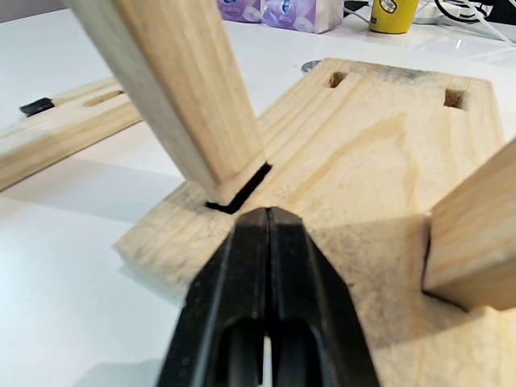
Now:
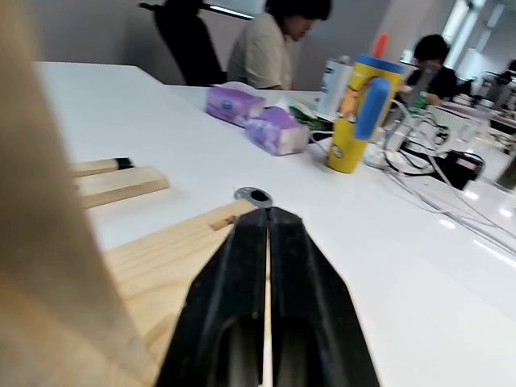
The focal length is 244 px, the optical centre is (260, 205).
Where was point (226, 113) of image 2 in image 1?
[231, 8]
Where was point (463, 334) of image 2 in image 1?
out of view
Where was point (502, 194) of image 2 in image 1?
out of view
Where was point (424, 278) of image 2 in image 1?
out of view
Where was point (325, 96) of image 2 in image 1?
out of view
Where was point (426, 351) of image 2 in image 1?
out of view
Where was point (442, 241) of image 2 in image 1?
out of view
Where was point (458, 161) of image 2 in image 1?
out of view
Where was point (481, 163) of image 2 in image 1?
out of view
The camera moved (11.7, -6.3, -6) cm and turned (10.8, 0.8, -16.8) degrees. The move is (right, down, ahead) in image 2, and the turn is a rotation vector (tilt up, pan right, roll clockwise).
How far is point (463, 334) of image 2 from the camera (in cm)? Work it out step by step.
In image 1: out of view, so can't triangulate
Depth ≈ 25.4 cm
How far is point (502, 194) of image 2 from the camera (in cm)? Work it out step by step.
In image 1: out of view, so can't triangulate
Depth ≈ 63.2 cm
